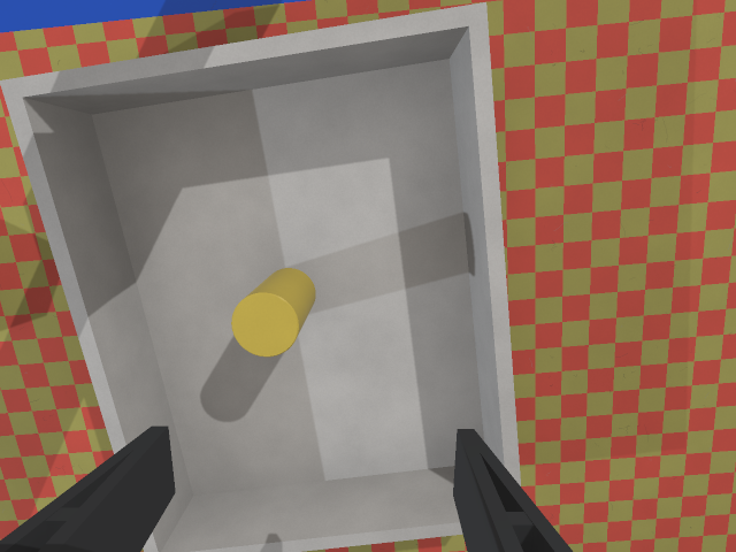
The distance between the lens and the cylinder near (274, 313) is 173 millimetres.
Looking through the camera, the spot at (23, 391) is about 244 millimetres away.
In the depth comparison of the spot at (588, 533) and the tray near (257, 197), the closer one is the tray near (257, 197).
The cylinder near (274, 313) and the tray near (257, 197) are 73 millimetres apart.
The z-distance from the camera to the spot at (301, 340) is 232 millimetres.
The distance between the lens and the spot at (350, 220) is 217 millimetres.
